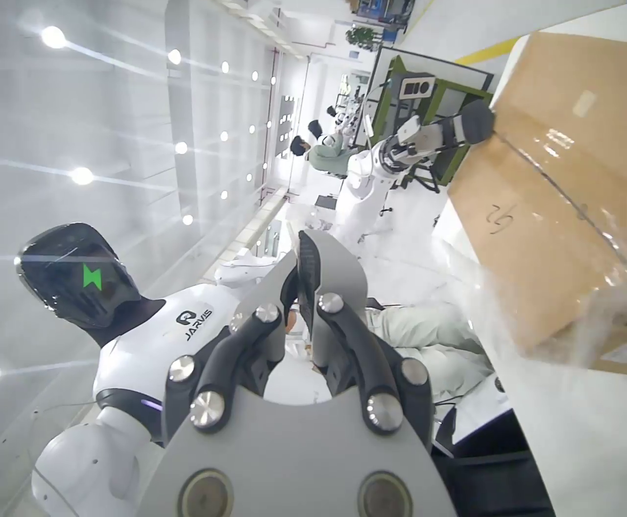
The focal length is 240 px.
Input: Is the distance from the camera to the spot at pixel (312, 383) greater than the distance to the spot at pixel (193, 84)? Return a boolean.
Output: False
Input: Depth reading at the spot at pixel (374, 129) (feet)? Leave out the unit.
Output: 5.6
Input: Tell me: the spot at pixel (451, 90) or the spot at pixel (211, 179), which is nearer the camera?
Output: spot at pixel (451, 90)
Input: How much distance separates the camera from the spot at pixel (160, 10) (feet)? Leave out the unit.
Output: 10.5
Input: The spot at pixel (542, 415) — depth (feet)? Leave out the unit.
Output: 0.9
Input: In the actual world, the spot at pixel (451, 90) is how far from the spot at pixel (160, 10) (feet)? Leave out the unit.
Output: 14.7
